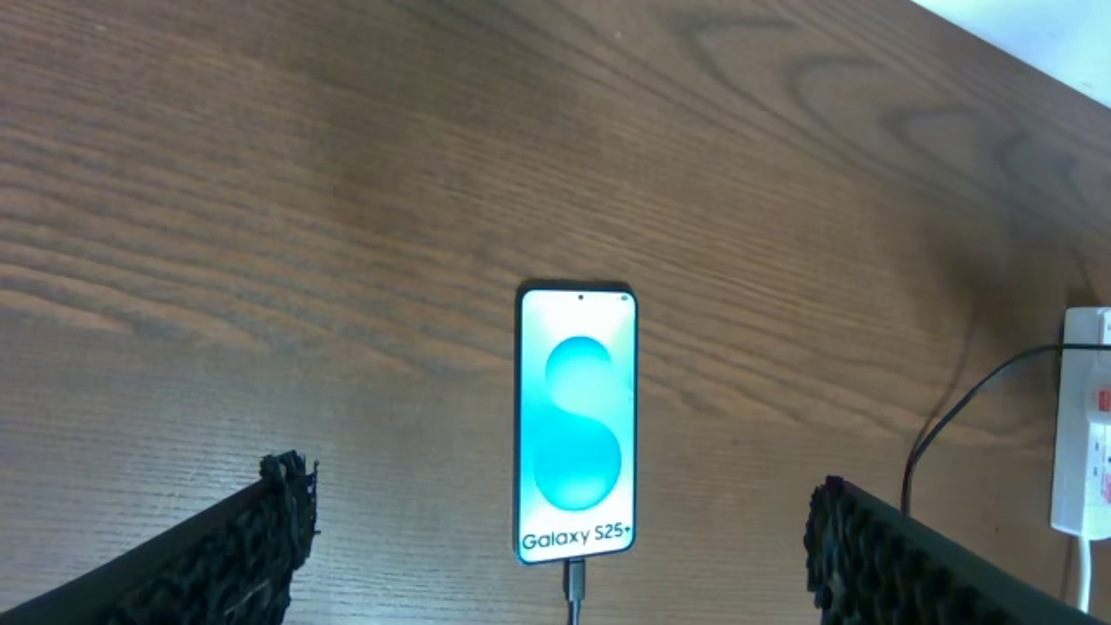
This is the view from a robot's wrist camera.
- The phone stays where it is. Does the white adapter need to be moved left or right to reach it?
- Left.
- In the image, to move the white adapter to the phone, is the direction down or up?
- Up.
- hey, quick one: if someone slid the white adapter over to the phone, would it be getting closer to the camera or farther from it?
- Closer.
